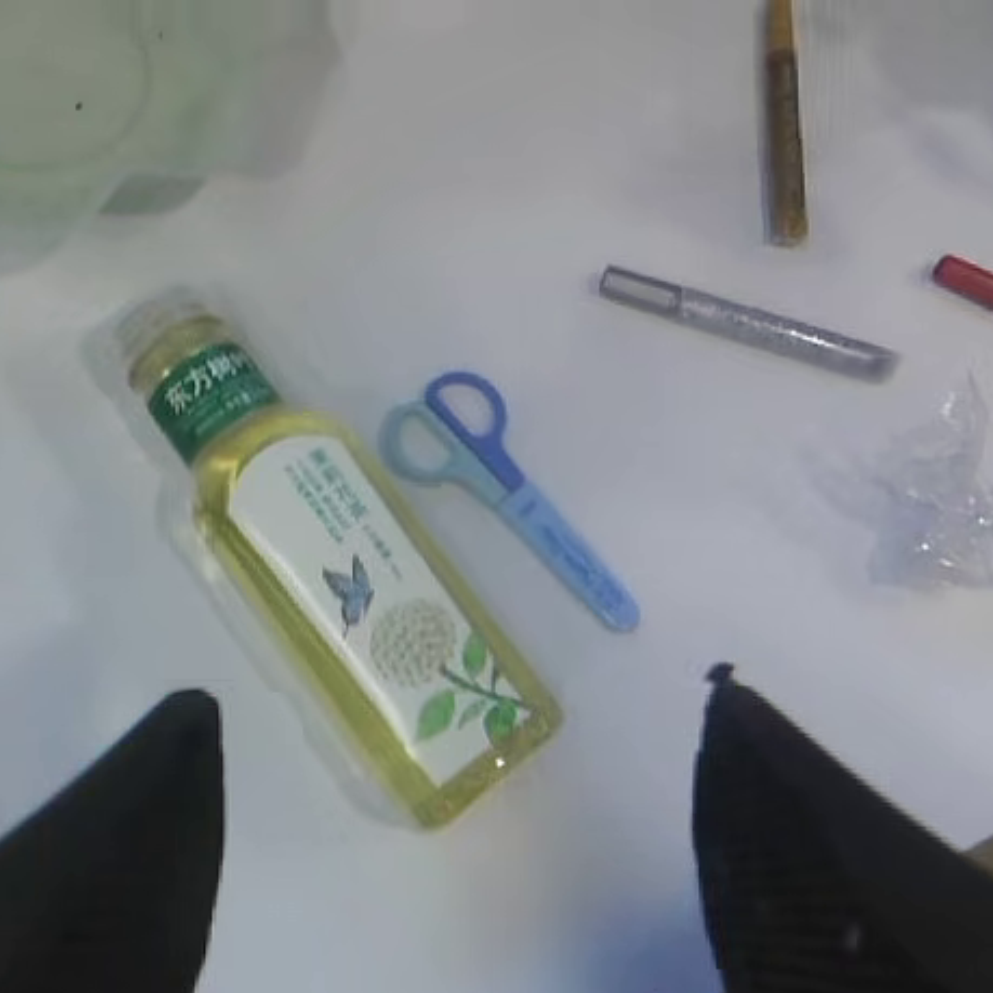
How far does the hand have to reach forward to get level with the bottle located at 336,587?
20.1 centimeters from the fingertips.
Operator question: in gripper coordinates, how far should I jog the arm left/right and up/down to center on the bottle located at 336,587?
Move 3.7 centimeters left and 7.9 centimeters down.
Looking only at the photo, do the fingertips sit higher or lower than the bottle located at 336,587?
In the photo, the fingertips appear lower than the bottle located at 336,587.
